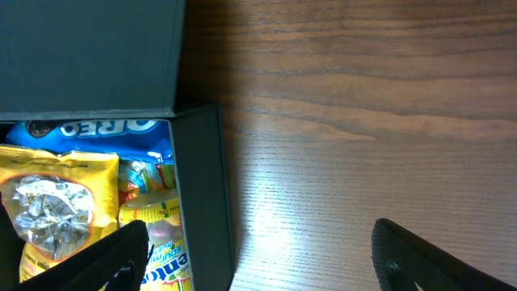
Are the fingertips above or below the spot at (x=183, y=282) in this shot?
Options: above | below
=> above
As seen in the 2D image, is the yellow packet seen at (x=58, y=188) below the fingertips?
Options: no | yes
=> no
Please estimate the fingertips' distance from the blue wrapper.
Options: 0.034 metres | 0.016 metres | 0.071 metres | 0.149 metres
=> 0.149 metres
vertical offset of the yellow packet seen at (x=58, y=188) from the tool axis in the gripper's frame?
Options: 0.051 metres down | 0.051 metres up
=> 0.051 metres down
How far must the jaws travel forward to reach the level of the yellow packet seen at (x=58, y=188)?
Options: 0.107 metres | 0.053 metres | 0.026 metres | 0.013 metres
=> 0.107 metres
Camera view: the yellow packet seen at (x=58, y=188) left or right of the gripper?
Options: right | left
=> left
